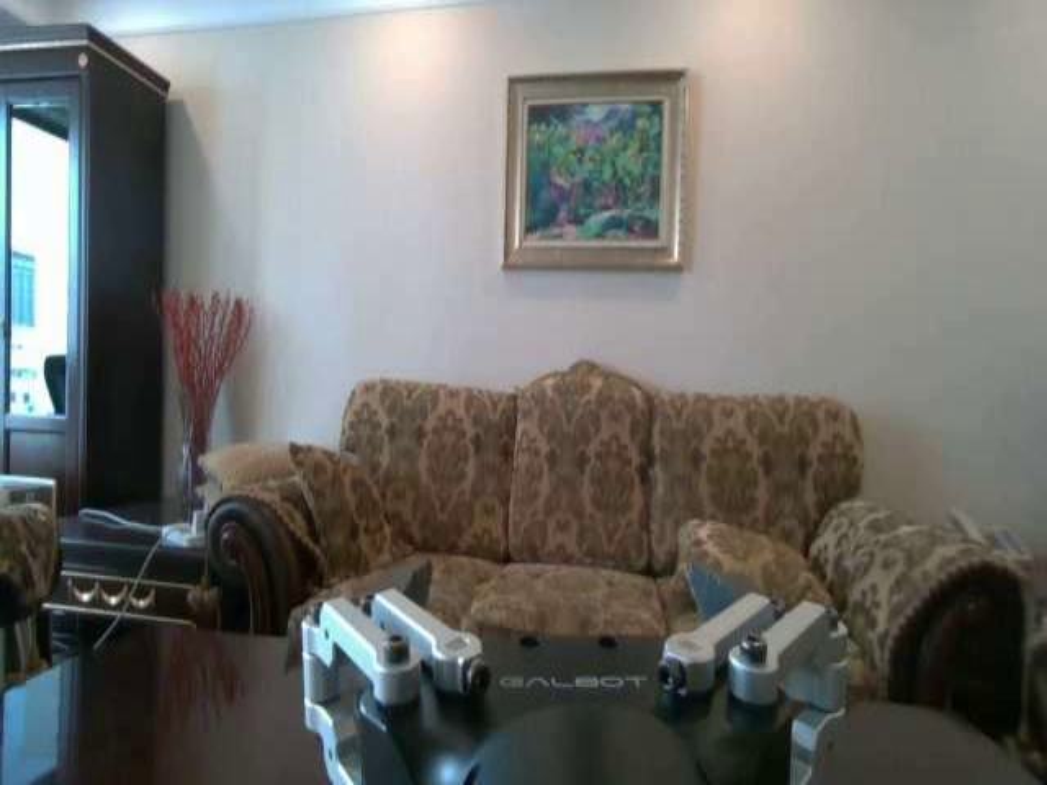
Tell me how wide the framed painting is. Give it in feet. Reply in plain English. About 2.5 feet.
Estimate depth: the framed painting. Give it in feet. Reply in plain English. That's 7.7 feet.
